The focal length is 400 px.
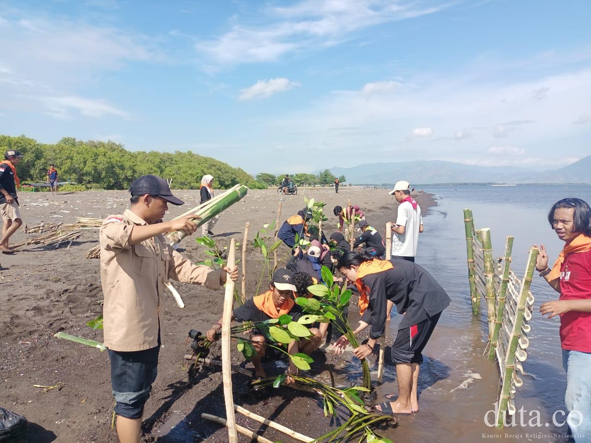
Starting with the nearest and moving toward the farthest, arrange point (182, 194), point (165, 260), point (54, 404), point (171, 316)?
1. point (165, 260)
2. point (54, 404)
3. point (171, 316)
4. point (182, 194)

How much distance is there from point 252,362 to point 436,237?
15.7 metres

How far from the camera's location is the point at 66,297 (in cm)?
567

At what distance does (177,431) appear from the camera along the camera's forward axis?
11.0ft

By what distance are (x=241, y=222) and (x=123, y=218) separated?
1185 cm

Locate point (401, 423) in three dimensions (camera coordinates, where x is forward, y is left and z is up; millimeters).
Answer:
(3764, -1012, -1920)

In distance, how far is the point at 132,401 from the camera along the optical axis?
2.57m

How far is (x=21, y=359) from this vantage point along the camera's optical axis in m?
4.05

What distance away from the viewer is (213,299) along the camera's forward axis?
6566mm

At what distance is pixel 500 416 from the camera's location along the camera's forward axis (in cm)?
372

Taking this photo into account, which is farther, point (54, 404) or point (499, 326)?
point (499, 326)

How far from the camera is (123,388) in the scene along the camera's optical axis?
257 cm

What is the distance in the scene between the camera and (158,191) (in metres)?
2.57

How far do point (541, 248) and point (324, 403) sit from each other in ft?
7.85

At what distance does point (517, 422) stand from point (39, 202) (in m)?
17.1

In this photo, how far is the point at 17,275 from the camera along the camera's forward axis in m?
6.46

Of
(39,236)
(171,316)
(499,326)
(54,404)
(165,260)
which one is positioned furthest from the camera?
(39,236)

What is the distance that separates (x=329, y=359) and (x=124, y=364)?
3.08 metres

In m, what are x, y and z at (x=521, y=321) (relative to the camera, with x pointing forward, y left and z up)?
(3.30, -1.89, -0.84)

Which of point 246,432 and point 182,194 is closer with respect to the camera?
point 246,432

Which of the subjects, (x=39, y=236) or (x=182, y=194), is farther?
(x=182, y=194)

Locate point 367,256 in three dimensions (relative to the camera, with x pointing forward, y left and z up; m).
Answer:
(3.80, -0.69, -0.33)

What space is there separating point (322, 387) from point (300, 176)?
76.6 metres
